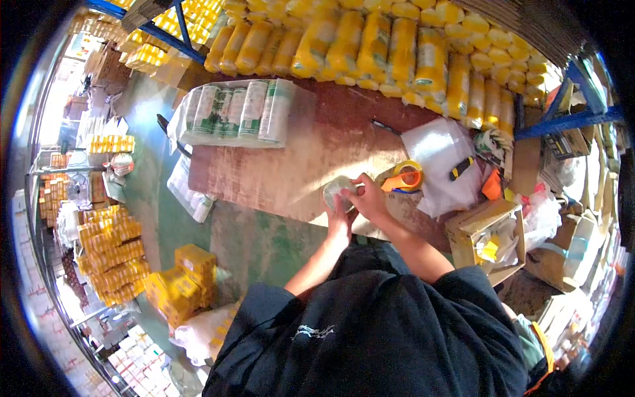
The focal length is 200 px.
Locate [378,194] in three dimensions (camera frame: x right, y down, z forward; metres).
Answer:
(0.136, -0.016, 0.491)

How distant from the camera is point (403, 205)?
29.83 inches

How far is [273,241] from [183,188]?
0.918m

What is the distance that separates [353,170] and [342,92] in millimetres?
336

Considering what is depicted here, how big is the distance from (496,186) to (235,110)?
1.173m

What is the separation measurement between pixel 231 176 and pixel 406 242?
2.563ft

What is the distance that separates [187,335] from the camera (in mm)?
1134

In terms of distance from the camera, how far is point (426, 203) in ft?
2.394

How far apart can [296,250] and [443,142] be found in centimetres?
134.0

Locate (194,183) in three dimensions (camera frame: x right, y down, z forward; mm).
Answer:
(-672, -94, 909)

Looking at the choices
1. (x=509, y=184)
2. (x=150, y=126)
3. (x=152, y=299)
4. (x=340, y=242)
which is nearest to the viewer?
(x=340, y=242)

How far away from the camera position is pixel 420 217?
29.14 inches

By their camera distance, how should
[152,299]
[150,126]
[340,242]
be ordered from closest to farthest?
[340,242] → [152,299] → [150,126]

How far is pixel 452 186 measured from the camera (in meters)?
0.699

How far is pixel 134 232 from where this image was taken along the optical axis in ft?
6.134

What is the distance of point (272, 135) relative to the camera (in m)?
0.664

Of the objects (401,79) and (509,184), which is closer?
(401,79)

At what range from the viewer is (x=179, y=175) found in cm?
139.0

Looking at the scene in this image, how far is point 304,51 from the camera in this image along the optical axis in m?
0.516

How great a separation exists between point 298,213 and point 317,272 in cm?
39.1

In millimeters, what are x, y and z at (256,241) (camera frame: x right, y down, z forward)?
(-629, 379, 1823)

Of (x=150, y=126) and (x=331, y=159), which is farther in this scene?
(x=150, y=126)

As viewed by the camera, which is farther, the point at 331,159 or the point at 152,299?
the point at 152,299
